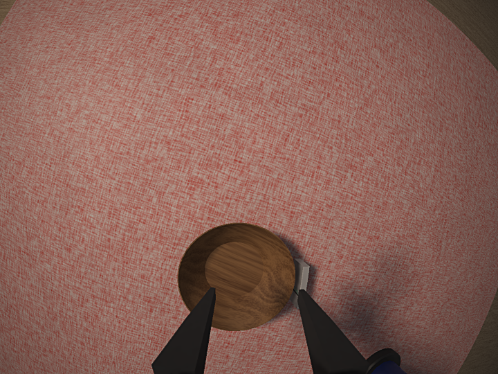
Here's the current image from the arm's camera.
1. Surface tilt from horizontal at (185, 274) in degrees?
54 deg
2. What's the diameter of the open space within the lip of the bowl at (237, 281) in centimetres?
13 cm
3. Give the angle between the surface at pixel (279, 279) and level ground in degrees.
51 deg
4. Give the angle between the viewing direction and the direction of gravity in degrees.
9 deg
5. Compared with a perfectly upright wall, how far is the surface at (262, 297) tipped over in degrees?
41 deg
